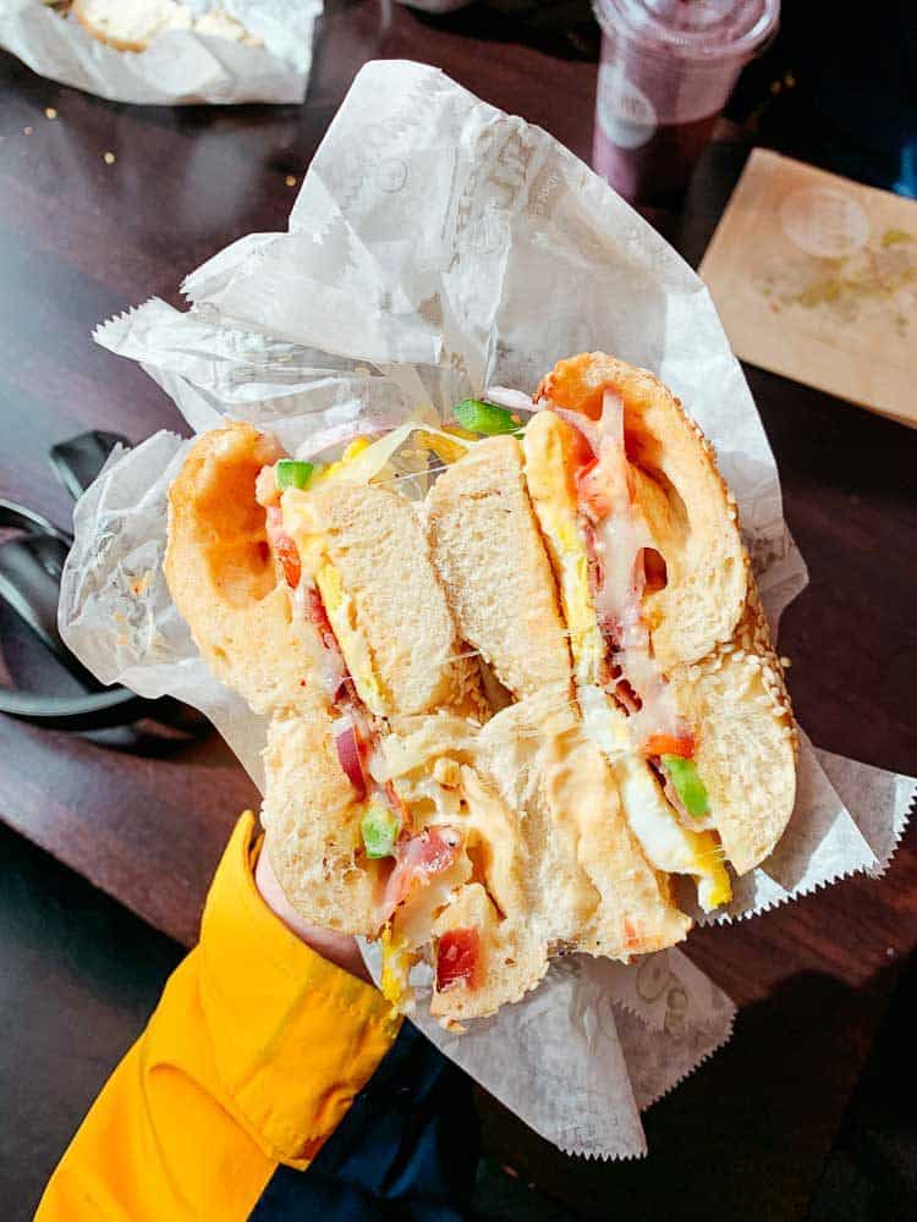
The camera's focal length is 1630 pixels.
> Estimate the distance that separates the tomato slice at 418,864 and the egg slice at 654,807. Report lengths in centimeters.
4.9 cm.
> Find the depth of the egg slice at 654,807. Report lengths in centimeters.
33.0 cm.
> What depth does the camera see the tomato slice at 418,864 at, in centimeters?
33.3 cm.
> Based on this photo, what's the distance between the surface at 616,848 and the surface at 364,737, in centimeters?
5.6 cm.
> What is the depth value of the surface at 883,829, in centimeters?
34.3 cm.
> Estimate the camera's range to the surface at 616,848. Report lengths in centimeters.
32.9 cm.
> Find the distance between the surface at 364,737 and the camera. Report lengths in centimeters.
33.6 cm.
